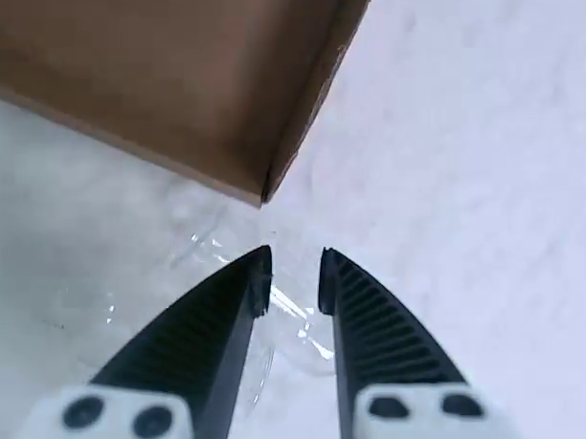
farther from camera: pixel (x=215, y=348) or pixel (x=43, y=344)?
pixel (x=43, y=344)

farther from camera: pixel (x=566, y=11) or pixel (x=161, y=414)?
pixel (x=566, y=11)

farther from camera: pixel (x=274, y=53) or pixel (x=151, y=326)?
pixel (x=274, y=53)

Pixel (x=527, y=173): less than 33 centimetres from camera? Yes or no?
Yes

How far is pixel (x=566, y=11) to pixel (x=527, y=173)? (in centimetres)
7.2

